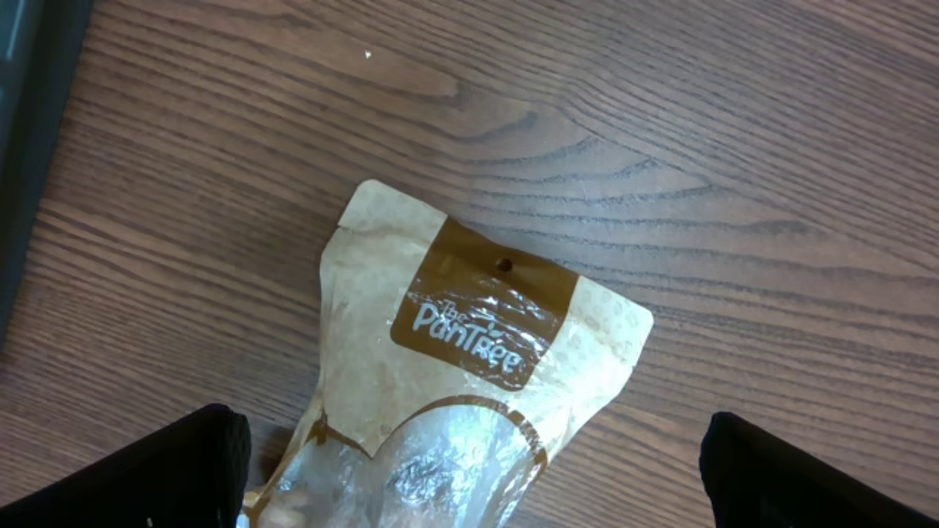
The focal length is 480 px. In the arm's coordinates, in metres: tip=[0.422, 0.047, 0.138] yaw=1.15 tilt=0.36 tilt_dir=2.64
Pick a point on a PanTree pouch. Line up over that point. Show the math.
PanTree pouch: pixel (480, 345)
Where the gripper would land: (462, 314)
Error right in the picture ≈ 0.009 m
Error up in the picture ≈ -0.015 m
Picture right, in the arm's axes = (cos(yaw), sin(yaw)) = (cos(1.15), sin(1.15)) = (0.408, 0.913)
Picture up, in the arm's axes = (-sin(yaw), cos(yaw)) = (-0.913, 0.408)
Move = error right × picture right + error up × picture up = 0.009 × (0.408, 0.913) + (-0.015) × (-0.913, 0.408) = (0.017, 0.002) m
Goal = tip + move = (0.422, 0.047) + (0.017, 0.002) = (0.439, 0.049) m
Distance to move = √(0.017² + 0.002²) = 0.017 m
Lined up to begin with (within 0.02 m)? 0.017 < 0.02, so yes
